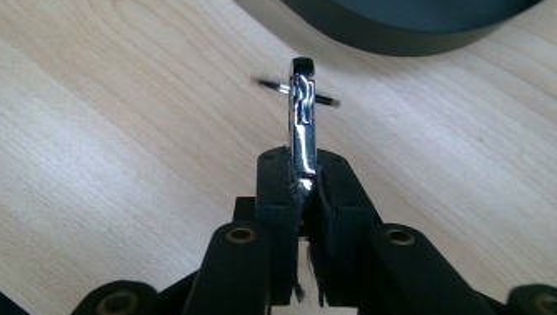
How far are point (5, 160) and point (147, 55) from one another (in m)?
0.081

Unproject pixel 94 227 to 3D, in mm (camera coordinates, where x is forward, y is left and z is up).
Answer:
(162, 84, -32)

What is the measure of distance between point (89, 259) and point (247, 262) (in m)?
0.128

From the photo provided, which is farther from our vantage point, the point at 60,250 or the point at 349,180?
the point at 60,250

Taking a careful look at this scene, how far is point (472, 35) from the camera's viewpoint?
0.154m

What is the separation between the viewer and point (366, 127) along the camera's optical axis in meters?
0.168

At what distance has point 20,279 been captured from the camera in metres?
0.159

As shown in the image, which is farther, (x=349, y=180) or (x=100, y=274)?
(x=100, y=274)

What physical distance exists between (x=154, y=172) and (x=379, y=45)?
0.378ft

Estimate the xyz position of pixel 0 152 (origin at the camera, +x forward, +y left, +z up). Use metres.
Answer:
(0.163, 0.128, 0.002)

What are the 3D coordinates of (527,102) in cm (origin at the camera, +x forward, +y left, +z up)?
(17.1, -11.6, 2.6)

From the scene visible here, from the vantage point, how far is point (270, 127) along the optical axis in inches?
6.57

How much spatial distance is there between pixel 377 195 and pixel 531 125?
79mm

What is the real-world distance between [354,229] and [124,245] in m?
0.123

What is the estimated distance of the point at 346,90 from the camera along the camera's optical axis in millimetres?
169

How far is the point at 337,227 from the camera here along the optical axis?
7.7 cm

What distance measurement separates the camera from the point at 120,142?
164 mm

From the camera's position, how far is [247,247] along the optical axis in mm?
70

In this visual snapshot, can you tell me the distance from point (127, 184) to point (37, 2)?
9.6 cm

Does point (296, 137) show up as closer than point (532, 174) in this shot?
Yes

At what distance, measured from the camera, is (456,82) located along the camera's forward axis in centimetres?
17.1
